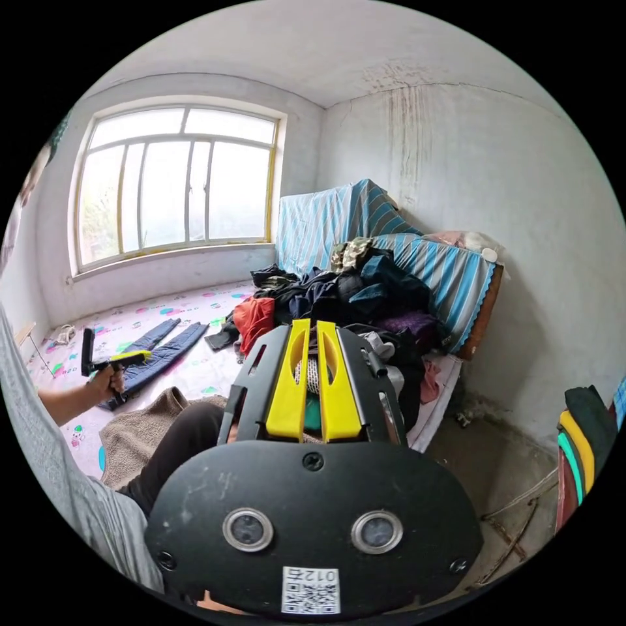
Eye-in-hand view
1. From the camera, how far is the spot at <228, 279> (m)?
2.422 m
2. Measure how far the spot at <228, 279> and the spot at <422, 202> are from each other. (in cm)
270.2 cm
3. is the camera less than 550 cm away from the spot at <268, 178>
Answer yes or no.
yes
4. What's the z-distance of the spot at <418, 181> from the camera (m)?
1.555 m
